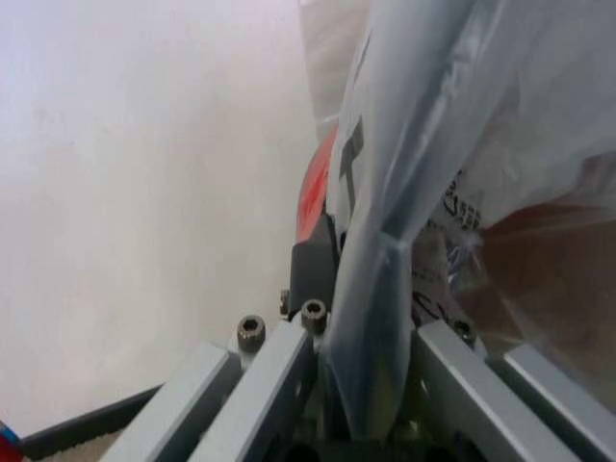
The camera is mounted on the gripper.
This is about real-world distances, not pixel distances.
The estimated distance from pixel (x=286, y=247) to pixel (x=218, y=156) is 146mm.
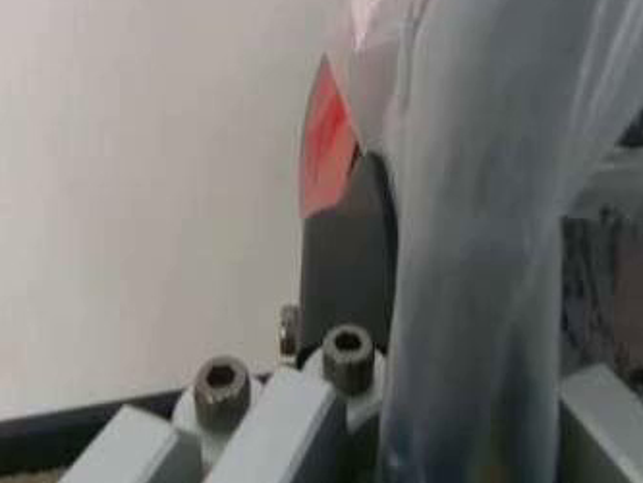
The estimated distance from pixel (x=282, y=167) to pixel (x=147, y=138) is 89mm.
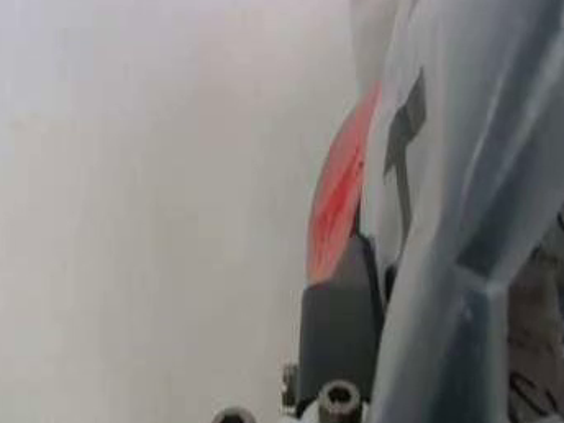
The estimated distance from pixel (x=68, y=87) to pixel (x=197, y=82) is 91mm.
